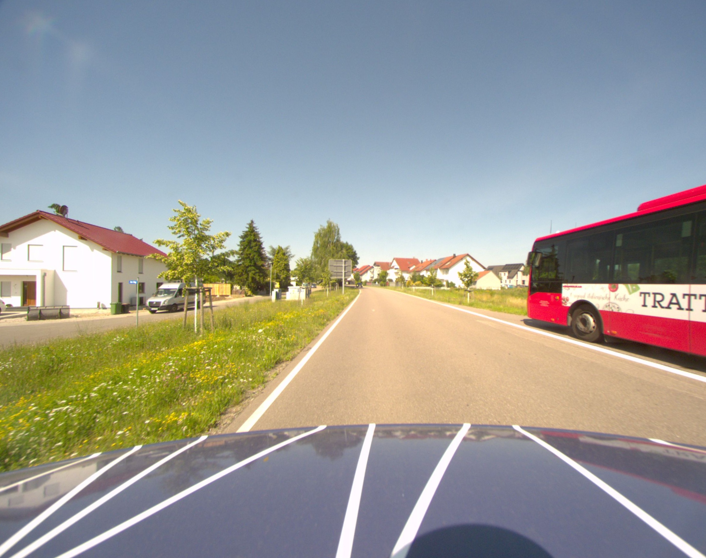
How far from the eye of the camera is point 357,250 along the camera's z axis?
78.0m

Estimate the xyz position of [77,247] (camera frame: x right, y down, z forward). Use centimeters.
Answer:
(-2379, -272, 2621)

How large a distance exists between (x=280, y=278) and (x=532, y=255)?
6565cm

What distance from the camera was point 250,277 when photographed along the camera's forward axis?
51398mm

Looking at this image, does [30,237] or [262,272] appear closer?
[30,237]

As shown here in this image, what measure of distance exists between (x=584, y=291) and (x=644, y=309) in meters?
1.57

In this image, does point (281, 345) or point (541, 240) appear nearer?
point (281, 345)

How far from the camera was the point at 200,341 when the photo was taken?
7600 mm

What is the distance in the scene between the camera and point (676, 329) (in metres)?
4.44

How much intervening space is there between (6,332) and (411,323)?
69.1 ft

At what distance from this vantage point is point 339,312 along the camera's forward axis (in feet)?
50.8

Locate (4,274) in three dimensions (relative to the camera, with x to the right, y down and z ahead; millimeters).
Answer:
(-27388, -297, 24280)

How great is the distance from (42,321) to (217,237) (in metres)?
19.7

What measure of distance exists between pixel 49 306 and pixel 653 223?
3704cm

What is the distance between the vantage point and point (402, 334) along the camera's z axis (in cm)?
863

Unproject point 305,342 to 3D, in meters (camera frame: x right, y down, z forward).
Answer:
(-1.28, 1.76, 7.87)

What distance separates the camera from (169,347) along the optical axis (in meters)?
6.85

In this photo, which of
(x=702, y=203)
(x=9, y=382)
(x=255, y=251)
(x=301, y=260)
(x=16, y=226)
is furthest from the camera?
(x=255, y=251)

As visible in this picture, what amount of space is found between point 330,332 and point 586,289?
23.8 ft

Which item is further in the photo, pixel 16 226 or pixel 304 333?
pixel 16 226

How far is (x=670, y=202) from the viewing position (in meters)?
4.84

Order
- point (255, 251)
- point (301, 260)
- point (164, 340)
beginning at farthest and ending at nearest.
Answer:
point (255, 251), point (301, 260), point (164, 340)

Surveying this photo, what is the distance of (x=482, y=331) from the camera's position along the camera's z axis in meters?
8.89
